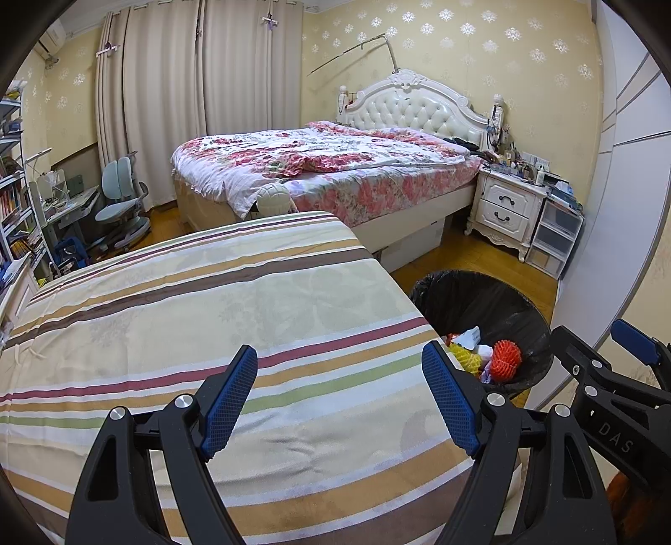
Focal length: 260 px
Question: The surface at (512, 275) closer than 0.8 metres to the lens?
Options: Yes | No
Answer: No

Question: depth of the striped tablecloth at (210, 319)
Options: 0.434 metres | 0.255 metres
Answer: 0.255 metres

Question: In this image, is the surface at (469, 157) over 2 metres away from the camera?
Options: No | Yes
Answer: No

